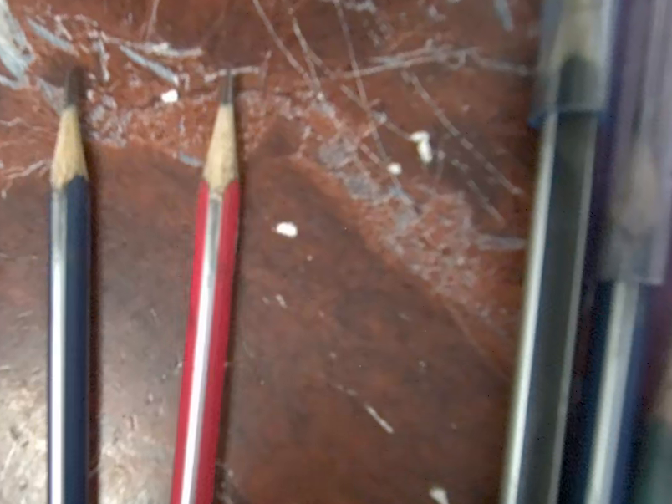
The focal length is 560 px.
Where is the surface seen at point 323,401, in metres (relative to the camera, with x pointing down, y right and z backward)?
(0.024, -0.003, -0.097)

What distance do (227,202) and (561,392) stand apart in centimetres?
5.8

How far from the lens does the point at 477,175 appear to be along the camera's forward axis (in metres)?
0.101

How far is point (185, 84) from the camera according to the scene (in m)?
0.099

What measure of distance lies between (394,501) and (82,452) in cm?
5.4

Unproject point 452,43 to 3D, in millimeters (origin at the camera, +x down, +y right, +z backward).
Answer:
(-32, 18, -102)

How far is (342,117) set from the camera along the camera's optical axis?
10.0 cm

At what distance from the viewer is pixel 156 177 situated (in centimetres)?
9.8

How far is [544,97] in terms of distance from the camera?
9.6cm

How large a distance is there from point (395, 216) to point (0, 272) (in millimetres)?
72

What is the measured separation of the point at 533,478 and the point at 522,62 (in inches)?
2.41

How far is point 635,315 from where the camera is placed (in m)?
0.094

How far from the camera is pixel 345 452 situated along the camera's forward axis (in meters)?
0.097

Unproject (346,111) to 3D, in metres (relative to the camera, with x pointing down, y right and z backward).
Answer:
(-0.022, 0.001, -0.100)

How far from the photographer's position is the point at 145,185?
0.319 ft

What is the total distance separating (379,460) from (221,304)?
0.118ft

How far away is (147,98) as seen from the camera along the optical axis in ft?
0.322

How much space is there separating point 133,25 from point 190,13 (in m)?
0.011
